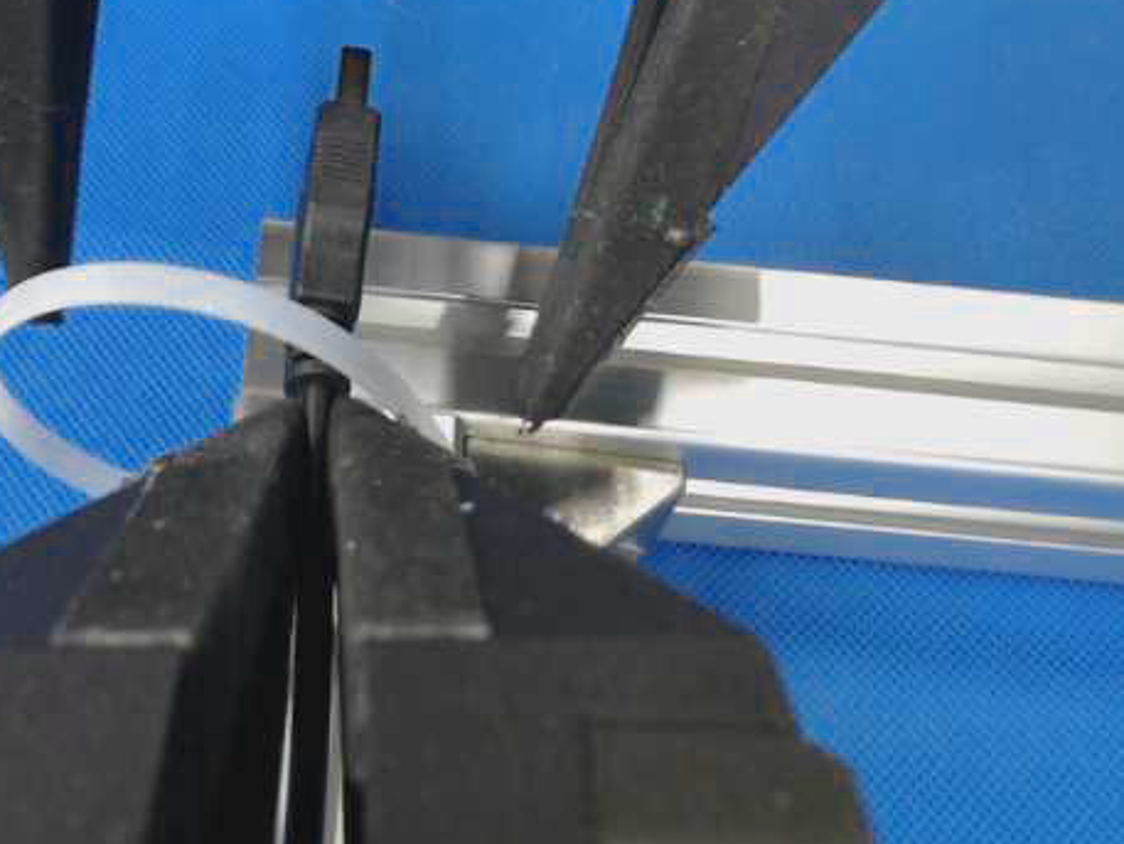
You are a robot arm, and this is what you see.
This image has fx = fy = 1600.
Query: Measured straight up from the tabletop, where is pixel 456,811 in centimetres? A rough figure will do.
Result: 14 cm
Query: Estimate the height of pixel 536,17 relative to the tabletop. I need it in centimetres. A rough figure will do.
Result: 0 cm
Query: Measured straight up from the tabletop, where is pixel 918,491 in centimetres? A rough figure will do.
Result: 2 cm
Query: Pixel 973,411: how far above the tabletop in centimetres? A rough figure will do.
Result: 3 cm
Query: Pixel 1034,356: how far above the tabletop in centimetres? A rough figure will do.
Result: 3 cm
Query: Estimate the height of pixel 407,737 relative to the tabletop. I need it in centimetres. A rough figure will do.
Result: 14 cm
